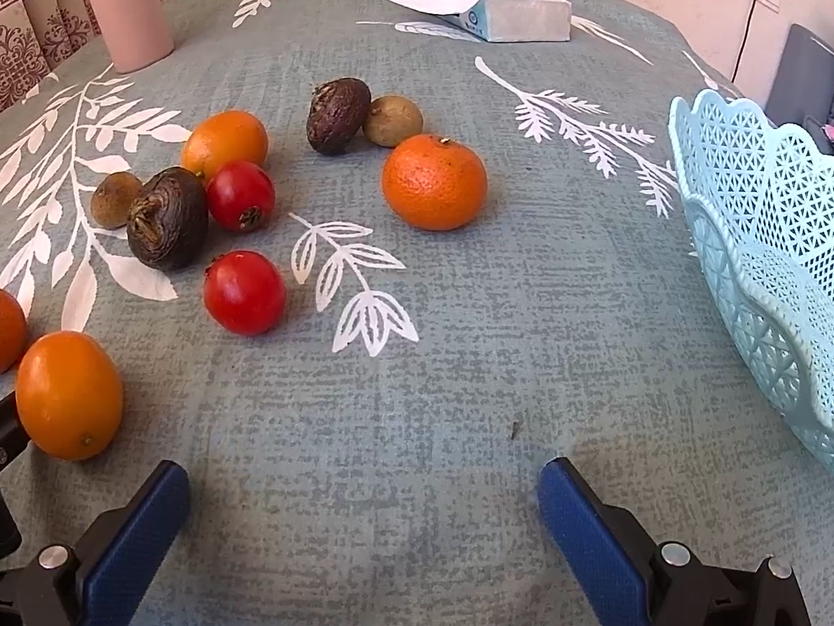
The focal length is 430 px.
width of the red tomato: 2.7 cm.
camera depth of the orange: 14.2 cm.
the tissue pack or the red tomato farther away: The tissue pack.
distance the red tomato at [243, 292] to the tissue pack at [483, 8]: 29.3 cm.
